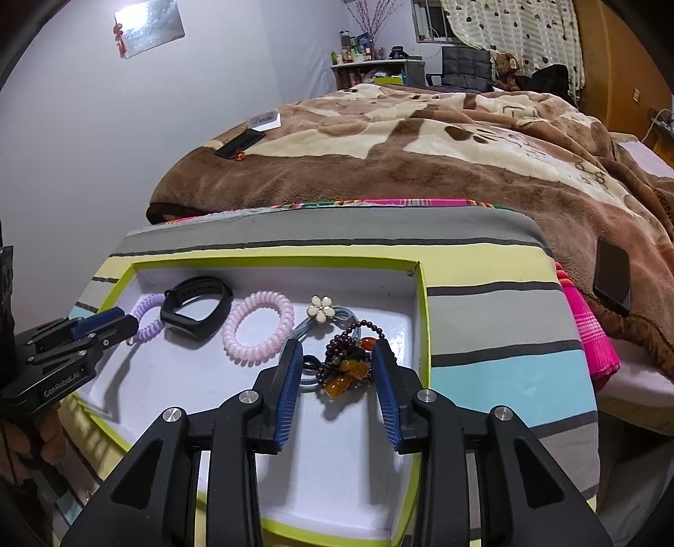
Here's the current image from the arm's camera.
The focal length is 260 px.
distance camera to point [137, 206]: 109 centimeters
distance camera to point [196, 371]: 15 centimeters
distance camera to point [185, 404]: 14 centimeters
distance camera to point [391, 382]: 9 centimeters
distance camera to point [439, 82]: 159 centimeters
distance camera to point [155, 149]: 103 centimeters
